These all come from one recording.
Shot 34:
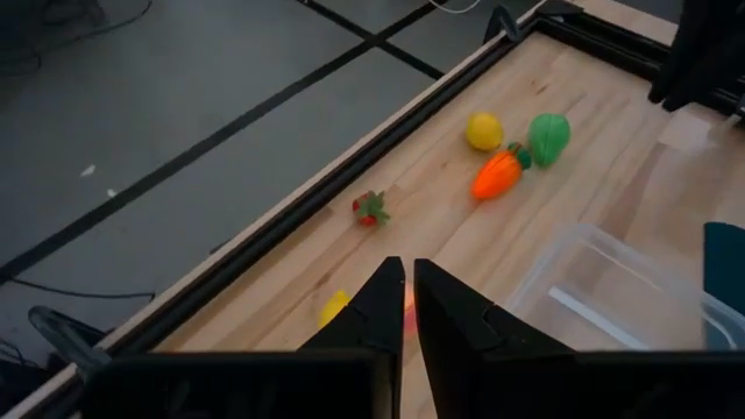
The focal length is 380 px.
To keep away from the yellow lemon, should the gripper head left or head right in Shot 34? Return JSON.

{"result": "left"}

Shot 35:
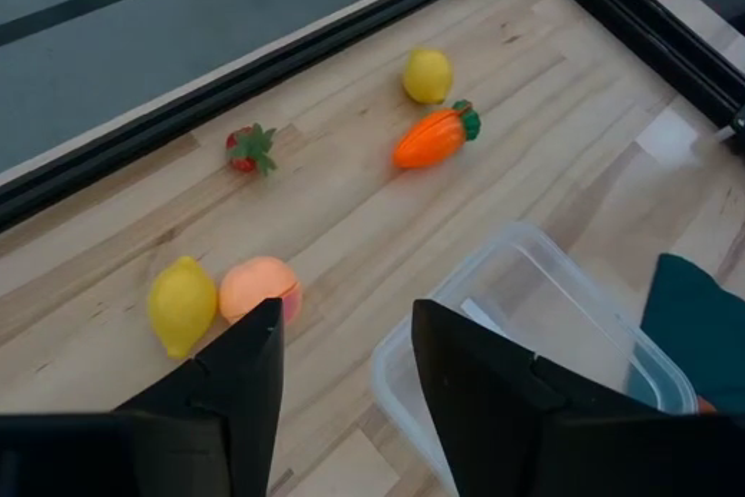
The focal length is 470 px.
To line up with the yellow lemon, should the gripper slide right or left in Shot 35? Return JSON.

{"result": "left"}

